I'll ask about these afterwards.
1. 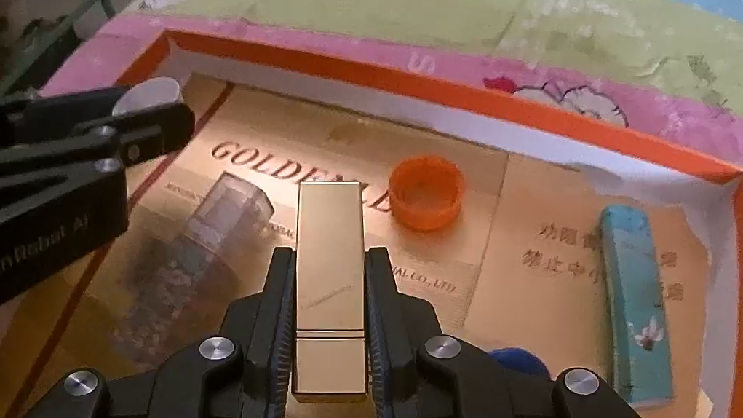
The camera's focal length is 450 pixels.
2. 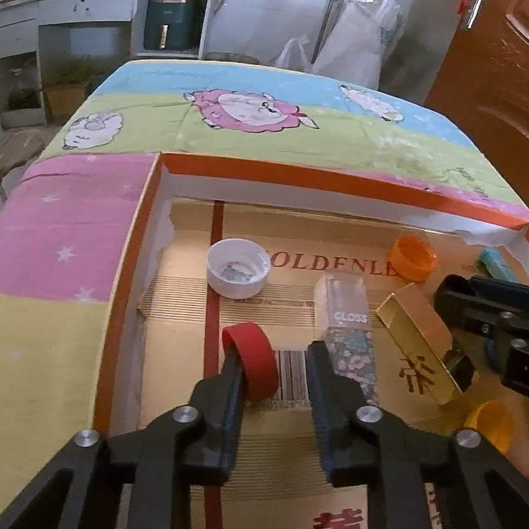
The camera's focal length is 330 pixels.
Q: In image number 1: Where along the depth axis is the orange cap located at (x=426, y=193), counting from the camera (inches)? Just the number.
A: 7
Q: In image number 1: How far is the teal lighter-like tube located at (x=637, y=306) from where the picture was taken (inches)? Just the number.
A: 5
